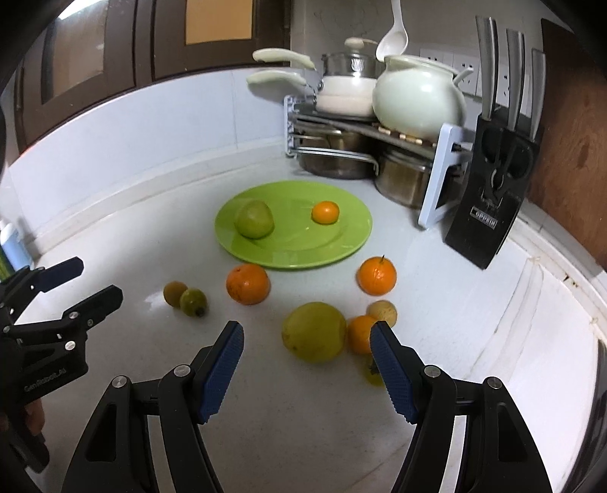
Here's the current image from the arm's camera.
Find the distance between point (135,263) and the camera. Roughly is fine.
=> Roughly 0.27 metres from the viewpoint.
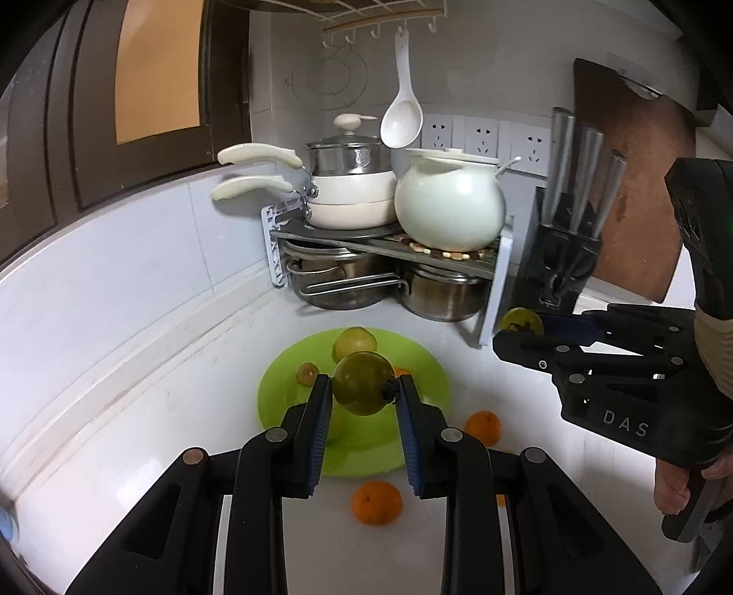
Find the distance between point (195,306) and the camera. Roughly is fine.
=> Roughly 0.41 metres from the viewpoint.
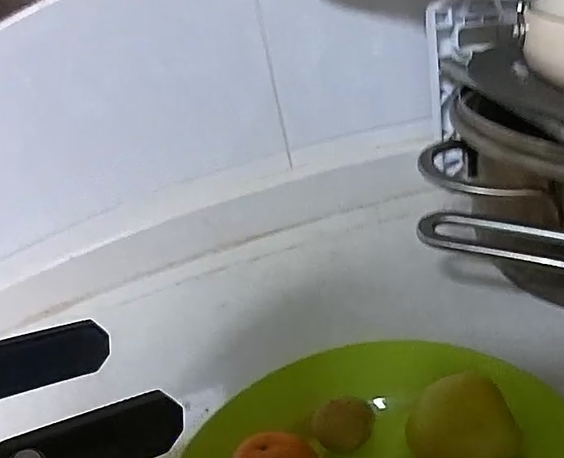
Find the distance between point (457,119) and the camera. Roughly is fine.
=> Roughly 0.30 metres from the viewpoint.
